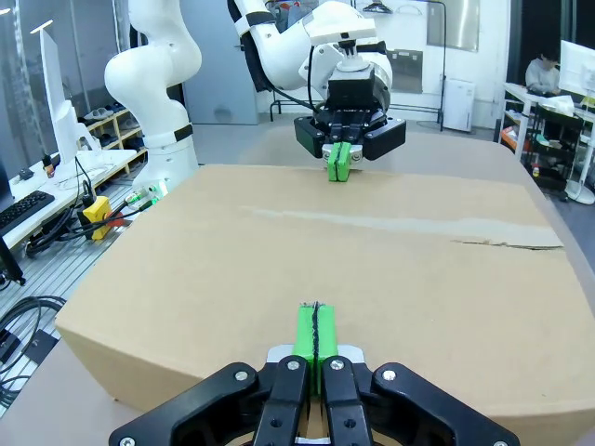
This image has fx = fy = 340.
**Question:** I'd like the distance from the camera to the spot at pixel (372, 374). Reply in plain English.
**Answer:** About 95 millimeters.

**Question:** Which would the camera see as farther away: the spot at pixel (285, 420) or the spot at pixel (532, 381)? Reply in plain English.
**Answer:** The spot at pixel (532, 381), I'd say.

**Question:** Find the depth of the spot at pixel (511, 421). Reply in plain English.
**Answer:** Around 116 millimeters.

**Question:** What depth does the camera see the spot at pixel (55, 259) at? Reply in plain English.
**Answer:** I'd estimate 653 millimeters.

**Question:** distance from camera to the spot at pixel (422, 179)? Reply in plain English.
**Answer:** It's roughly 309 millimeters from the lens.

**Question:** Can you tell how far the spot at pixel (536, 72) is from the camera? Reply in plain English.
**Answer:** Approximately 2411 millimeters.

